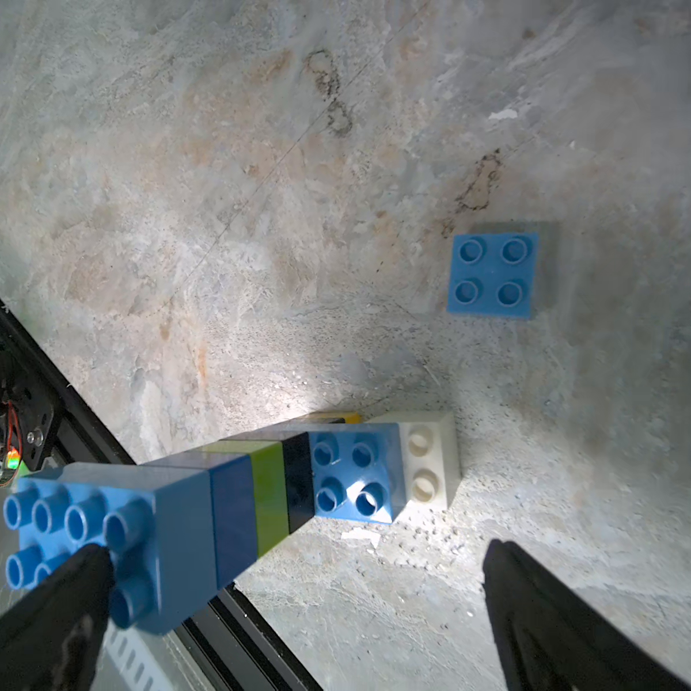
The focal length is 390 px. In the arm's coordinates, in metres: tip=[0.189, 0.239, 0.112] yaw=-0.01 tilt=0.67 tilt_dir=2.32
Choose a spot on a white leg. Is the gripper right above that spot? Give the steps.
White leg: pixel (426, 463)
Spot straight below the gripper: (367, 489)
Offset right in the image ≈ 0.017 m
Offset up in the image ≈ 0.005 m
Image right, in the arm's axes = (cos(yaw), sin(yaw)) = (cos(-0.01), sin(-0.01)) = (1.000, -0.010)
Image up, in the arm's axes = (-sin(yaw), cos(yaw)) = (0.010, 1.000)
Move = offset right × image right + offset up × image up = 0.017 × (1.000, -0.010) + 0.005 × (0.010, 1.000) = (0.017, 0.005) m
Target = tip + move = (0.189, 0.239) + (0.017, 0.005) = (0.206, 0.244) m
Length of the move = √(0.017² + 0.005²) = 0.018 m
Lined up (within 0.02 m)? 0.018 < 0.02, so yes
